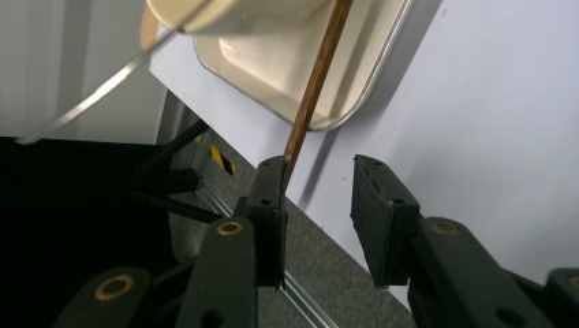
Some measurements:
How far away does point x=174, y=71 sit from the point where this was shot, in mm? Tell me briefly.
274 millimeters.
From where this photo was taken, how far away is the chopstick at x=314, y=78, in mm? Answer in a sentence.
It's about 140 millimeters away.
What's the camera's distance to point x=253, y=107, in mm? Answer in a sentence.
The depth is 205 millimeters.
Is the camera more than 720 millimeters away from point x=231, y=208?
Yes
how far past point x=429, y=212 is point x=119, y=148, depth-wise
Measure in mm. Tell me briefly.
About 1010 millimeters further away.
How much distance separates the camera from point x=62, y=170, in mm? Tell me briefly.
1021 millimeters.
